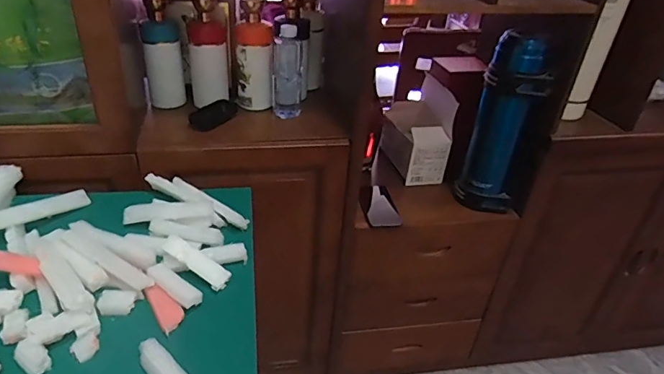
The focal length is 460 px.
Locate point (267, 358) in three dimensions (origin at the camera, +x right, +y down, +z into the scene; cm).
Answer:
(-17.0, 44.8, 118.0)

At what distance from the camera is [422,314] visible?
3.842 ft

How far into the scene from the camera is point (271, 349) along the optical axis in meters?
1.15

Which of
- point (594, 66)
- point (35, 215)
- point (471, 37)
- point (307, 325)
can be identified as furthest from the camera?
point (471, 37)

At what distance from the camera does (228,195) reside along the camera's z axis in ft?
2.60

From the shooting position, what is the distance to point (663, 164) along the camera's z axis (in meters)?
1.02

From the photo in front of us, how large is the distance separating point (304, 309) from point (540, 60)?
727 mm

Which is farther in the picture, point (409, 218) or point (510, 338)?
point (510, 338)

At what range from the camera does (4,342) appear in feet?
1.61

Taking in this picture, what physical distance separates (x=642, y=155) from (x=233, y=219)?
853 mm

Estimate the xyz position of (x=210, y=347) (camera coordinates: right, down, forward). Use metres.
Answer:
(-0.147, 0.193, 0.537)

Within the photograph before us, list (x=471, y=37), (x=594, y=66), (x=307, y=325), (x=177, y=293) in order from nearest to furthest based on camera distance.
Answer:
(x=177, y=293) < (x=594, y=66) < (x=307, y=325) < (x=471, y=37)

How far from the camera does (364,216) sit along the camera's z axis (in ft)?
3.33

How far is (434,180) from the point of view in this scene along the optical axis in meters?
1.16

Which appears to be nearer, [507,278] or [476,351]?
[507,278]

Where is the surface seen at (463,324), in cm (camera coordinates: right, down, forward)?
(33.9, 36.0, 122.2)

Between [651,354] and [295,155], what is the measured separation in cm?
122.4

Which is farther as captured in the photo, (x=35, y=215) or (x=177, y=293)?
(x=35, y=215)

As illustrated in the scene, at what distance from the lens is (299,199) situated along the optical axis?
0.94m

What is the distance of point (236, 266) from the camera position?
0.63 meters

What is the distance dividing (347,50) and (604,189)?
25.44 inches

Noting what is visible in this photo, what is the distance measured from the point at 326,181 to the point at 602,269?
783 mm

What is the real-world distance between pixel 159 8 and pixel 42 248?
49.7 centimetres
